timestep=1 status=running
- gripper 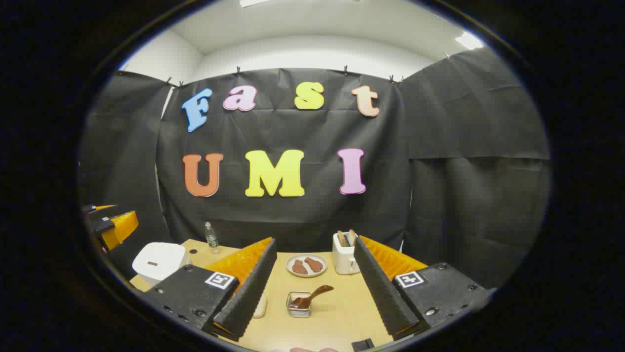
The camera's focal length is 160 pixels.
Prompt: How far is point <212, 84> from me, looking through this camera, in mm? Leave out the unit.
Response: 823

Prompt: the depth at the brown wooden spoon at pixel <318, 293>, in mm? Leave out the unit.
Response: 307

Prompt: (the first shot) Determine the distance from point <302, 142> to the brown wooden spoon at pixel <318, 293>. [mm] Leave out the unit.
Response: 865

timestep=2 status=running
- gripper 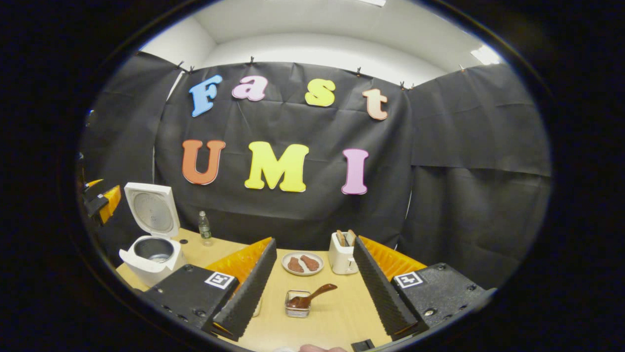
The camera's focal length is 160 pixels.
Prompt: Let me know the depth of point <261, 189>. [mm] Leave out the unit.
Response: 874

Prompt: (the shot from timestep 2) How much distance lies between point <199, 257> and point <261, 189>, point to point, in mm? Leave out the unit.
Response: 560

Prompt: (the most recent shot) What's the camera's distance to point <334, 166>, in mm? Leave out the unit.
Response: 929

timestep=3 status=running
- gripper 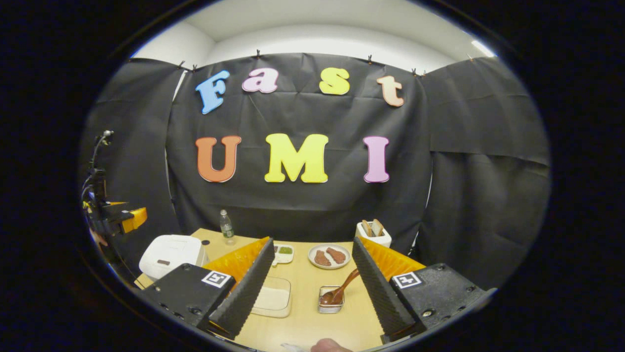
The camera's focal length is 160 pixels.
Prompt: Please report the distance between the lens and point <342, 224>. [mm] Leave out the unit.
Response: 900

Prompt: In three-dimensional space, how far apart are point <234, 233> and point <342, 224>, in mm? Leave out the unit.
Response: 675

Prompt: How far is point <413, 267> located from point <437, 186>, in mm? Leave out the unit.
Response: 1049

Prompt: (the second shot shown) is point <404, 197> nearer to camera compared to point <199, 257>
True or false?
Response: False

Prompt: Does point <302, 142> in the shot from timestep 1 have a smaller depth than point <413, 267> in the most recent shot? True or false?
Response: False

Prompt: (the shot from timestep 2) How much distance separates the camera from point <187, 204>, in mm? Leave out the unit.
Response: 764

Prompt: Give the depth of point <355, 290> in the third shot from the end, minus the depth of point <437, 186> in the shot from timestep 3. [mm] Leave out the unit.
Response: -342

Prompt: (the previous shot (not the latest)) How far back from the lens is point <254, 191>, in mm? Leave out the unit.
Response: 866

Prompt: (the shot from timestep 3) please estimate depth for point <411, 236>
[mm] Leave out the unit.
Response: 924

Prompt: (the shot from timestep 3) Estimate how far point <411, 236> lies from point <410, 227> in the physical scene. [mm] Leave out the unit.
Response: 96

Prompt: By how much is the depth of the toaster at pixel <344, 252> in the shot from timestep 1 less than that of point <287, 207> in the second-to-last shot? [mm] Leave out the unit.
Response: 313

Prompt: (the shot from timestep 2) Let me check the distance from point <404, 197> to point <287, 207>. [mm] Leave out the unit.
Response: 772

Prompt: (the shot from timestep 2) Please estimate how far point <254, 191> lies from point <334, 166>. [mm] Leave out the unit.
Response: 492

